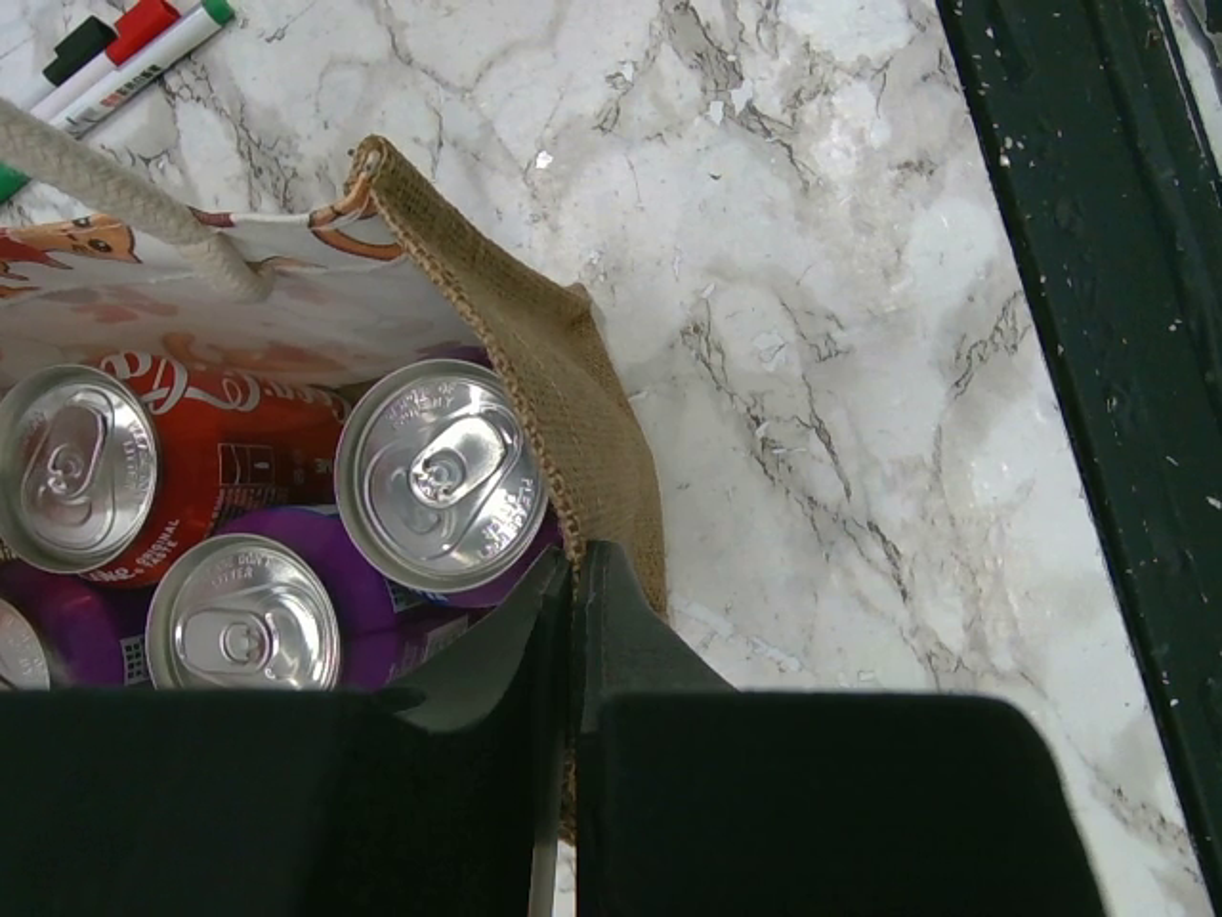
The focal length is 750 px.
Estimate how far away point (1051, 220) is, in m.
0.255
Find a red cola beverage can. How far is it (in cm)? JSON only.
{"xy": [134, 453], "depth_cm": 18.8}
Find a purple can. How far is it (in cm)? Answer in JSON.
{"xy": [69, 631], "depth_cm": 19.6}
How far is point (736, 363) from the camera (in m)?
0.274
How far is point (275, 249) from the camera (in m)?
0.153
